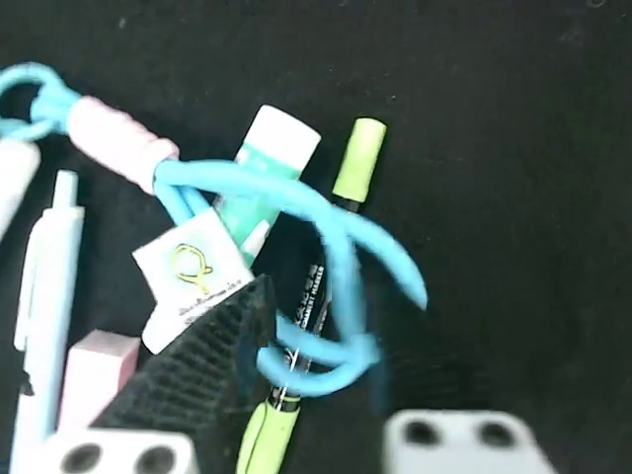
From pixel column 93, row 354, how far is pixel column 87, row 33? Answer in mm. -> approx 99 mm
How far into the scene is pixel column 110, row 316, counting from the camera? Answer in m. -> Estimated at 0.153 m.
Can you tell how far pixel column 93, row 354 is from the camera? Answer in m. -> 0.137 m or so.
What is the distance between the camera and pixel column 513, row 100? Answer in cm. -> 15.5 cm, roughly.
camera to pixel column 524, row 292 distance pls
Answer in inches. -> I'd say 6.6 in.
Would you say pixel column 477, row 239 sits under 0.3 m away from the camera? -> Yes
